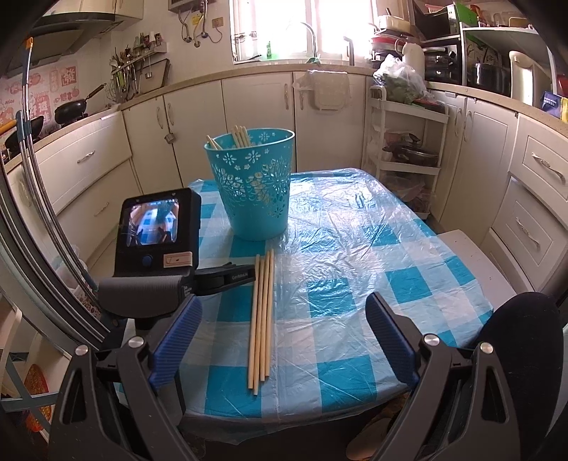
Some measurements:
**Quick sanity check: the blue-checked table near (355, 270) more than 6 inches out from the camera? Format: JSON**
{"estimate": true}

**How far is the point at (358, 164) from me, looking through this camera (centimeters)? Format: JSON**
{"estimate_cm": 114}

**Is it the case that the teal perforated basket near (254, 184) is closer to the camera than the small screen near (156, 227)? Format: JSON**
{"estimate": false}

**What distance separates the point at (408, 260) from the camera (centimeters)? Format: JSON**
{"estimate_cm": 29}

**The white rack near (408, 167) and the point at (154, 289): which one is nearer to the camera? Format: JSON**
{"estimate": "point at (154, 289)"}

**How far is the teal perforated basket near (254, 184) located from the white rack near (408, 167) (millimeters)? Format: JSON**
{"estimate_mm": 876}

